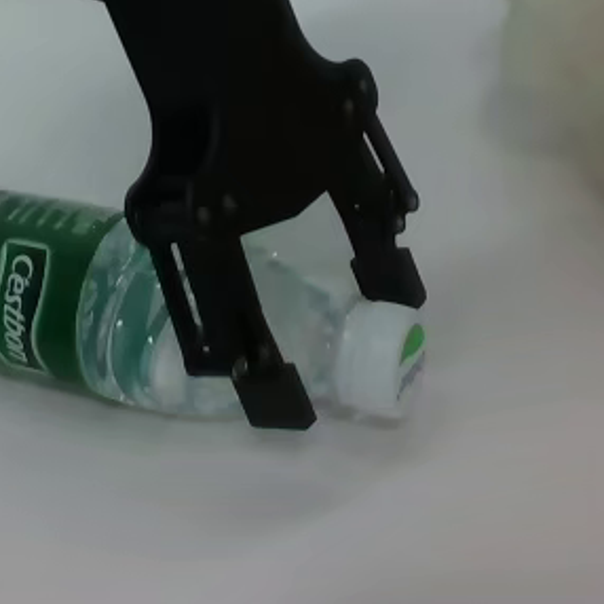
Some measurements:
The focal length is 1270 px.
More than 2 inches wide: is that true of the white cap?
=> no
The bottle is how far from the camera? Answer in a sentence.
=> I'd estimate 15.8 inches.
Estimate the camera's range to the white cap. Answer in a sentence.
=> I'd say 14.3 inches.
Measure how far the bottle at pixel (x=26, y=286) and the white cap at pixel (x=379, y=362) are from each other. Answer in a sentence.
=> It's about 4.4 inches.
